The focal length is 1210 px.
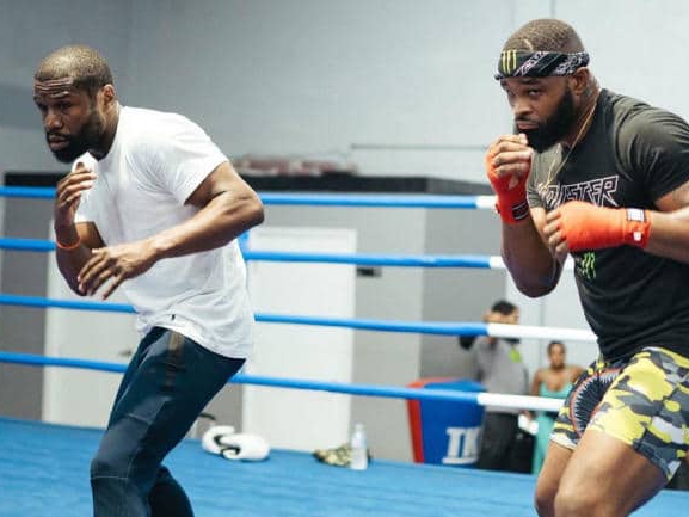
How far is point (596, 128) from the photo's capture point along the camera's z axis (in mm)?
2442

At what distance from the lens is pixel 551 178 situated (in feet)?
8.43

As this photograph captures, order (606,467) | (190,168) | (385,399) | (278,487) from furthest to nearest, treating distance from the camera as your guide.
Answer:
(385,399), (278,487), (190,168), (606,467)

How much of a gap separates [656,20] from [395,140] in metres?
2.28

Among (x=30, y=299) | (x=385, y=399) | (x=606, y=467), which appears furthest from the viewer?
(x=385, y=399)

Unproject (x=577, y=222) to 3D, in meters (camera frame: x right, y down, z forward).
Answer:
(0.43, -0.07, 2.24)

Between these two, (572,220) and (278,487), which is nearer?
(572,220)

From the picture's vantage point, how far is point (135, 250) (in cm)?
244

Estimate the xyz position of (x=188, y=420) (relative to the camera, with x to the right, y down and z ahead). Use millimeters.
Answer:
(-343, 357, 2658)

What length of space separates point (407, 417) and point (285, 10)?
402 cm

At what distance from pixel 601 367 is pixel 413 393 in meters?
1.83

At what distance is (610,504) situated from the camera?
2186 millimetres

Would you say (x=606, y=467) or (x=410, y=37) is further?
(x=410, y=37)

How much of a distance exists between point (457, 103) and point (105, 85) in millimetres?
7090

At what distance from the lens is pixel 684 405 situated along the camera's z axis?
7.52ft

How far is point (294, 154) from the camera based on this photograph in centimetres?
1035

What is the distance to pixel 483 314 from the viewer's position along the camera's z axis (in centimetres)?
929

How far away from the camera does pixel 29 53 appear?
10225 mm

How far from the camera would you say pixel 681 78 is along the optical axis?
28.8 ft

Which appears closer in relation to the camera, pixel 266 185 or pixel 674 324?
pixel 674 324

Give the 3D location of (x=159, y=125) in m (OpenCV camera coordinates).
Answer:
(-0.41, -0.29, 2.67)

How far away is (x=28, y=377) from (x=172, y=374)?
25.8 ft

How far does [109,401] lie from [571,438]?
781 centimetres
